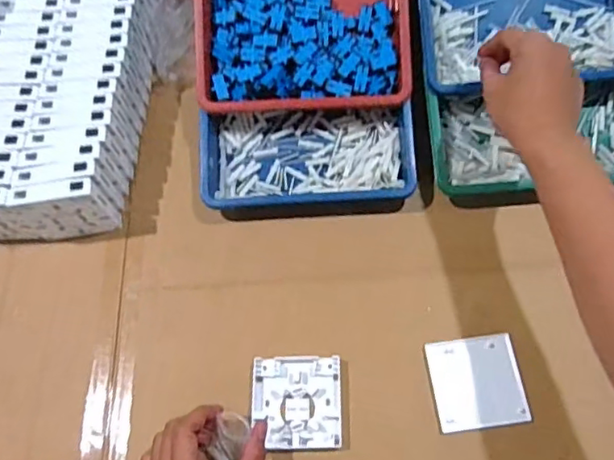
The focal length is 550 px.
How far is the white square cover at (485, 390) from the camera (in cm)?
54.4
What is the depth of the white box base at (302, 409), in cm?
54.1
